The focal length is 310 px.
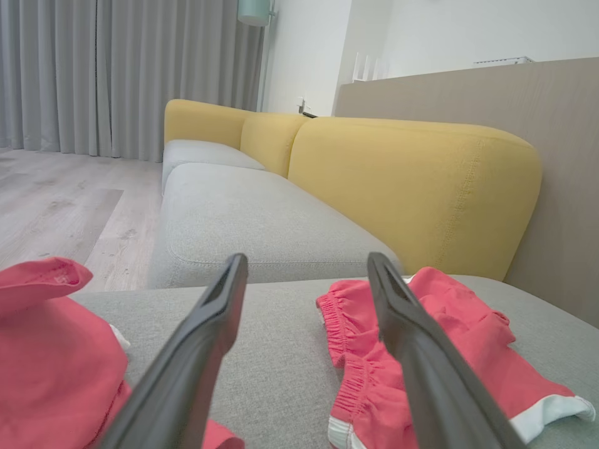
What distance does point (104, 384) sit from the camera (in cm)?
18.6

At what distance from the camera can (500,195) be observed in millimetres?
720

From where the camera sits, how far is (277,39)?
9.588 feet

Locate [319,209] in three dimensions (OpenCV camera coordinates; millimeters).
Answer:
(62, -46, 955)

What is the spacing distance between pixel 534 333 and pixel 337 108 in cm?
170.4

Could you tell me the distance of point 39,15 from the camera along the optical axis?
8.607 feet

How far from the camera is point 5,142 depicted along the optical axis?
2.785m

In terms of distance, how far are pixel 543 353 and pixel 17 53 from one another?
3.980 meters

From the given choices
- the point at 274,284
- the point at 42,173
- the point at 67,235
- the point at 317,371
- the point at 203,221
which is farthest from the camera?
the point at 42,173

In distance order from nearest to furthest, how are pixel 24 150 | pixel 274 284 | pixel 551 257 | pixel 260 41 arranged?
pixel 274 284
pixel 551 257
pixel 24 150
pixel 260 41

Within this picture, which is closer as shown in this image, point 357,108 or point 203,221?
point 203,221

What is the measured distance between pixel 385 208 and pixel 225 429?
81.9 centimetres

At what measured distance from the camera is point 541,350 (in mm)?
362

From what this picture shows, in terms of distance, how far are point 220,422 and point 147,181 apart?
2.552 meters

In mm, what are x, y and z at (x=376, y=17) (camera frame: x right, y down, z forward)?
(452, -1215, 1817)

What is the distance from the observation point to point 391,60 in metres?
1.830

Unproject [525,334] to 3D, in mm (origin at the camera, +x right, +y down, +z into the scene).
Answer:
(307, 149, 396)

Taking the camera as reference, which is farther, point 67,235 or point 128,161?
point 128,161

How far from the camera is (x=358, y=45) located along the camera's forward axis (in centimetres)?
182.7

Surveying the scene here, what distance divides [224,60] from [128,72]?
94.7cm

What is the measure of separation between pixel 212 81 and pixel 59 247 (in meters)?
2.658

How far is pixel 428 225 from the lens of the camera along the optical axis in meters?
0.765

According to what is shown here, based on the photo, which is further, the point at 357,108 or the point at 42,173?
the point at 42,173
